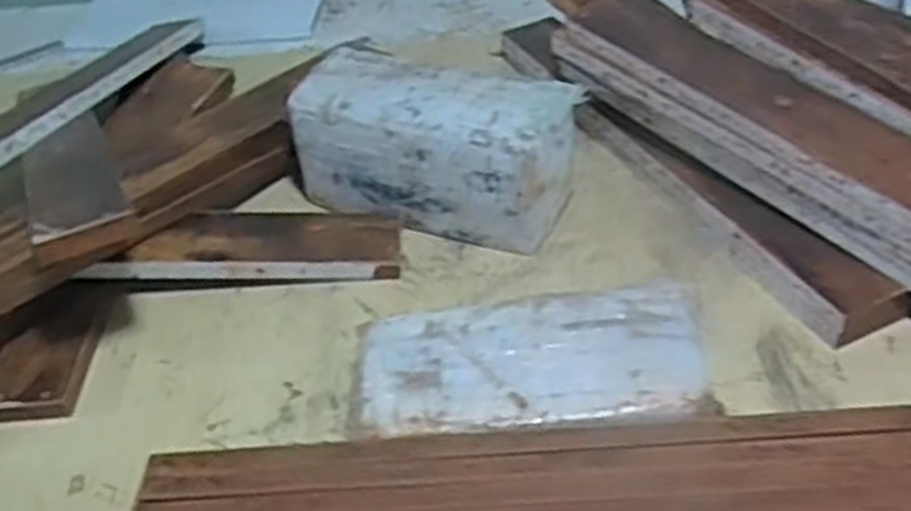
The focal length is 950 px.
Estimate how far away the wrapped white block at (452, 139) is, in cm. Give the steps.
Endpoints: (289, 125), (571, 171)
Actual size ≈ 22.8 cm
Apparent size = √((571 - 289)² + (171 - 125)²) = 286 px
Depth = focal length × actual size / apparent size = 950 × 22.8 / 286 = 75.7 cm
